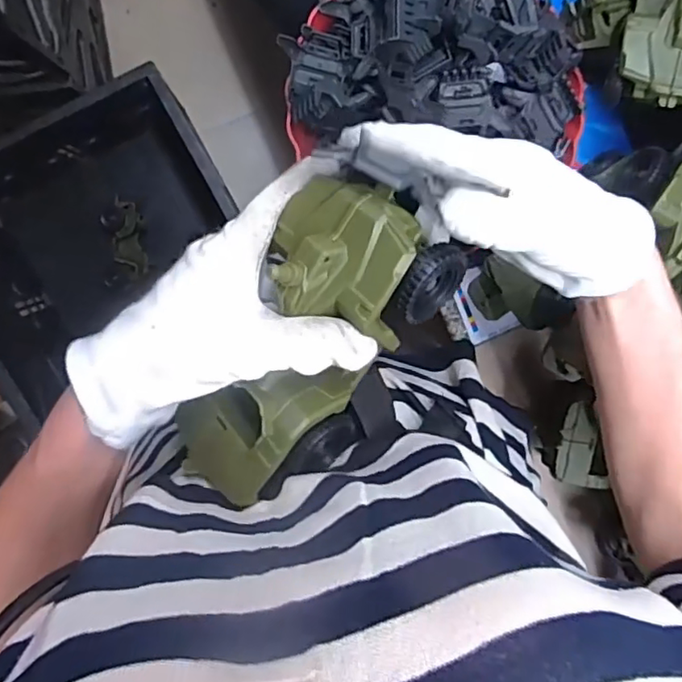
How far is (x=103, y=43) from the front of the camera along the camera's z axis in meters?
1.08

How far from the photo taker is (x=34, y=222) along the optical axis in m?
1.08

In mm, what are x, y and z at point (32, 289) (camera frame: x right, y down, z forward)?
(-574, -102, 1092)

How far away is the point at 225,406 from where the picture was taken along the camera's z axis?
0.32 m

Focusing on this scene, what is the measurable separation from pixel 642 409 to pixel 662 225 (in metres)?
0.15

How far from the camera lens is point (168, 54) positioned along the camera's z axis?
1.19 metres

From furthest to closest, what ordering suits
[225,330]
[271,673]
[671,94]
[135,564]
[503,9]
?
[503,9]
[671,94]
[225,330]
[135,564]
[271,673]

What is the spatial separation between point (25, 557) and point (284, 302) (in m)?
0.18

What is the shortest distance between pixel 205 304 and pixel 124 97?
0.93 metres

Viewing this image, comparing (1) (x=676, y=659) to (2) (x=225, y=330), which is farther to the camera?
(2) (x=225, y=330)

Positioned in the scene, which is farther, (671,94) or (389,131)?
(671,94)

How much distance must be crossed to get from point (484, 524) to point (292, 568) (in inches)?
3.08

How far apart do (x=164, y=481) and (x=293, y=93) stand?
30.5cm

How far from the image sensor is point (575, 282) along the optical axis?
12.39 inches

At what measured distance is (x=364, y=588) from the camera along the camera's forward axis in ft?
0.75

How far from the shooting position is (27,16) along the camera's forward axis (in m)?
0.71

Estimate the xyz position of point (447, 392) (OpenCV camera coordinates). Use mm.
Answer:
(79, 35, 447)

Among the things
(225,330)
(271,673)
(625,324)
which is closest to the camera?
(271,673)

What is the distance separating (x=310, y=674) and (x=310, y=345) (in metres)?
0.13

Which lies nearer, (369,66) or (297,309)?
(297,309)

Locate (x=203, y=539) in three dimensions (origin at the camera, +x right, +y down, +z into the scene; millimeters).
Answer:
(-62, 87, 276)

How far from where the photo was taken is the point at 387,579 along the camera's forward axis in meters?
0.23

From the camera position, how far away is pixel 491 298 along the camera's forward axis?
1.699ft
